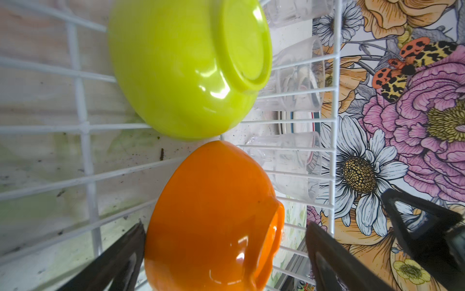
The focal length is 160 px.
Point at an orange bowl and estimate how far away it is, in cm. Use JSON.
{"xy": [214, 214], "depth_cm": 8.5}
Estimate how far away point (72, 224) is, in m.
0.101
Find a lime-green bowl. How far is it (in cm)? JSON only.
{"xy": [186, 70], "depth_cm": 8.1}
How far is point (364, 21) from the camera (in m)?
0.480
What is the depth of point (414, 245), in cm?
19.2
